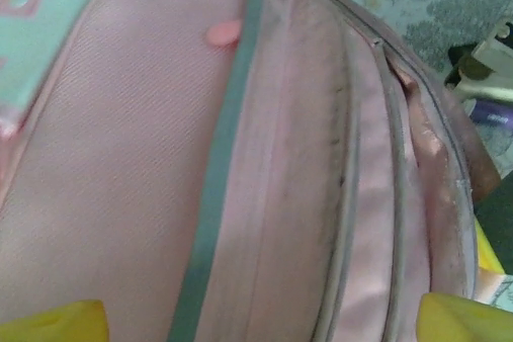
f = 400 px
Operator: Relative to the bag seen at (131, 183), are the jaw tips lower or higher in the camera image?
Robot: lower
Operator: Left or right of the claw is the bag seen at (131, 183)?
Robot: left
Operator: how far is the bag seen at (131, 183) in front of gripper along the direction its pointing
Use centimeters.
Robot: 8.2 cm
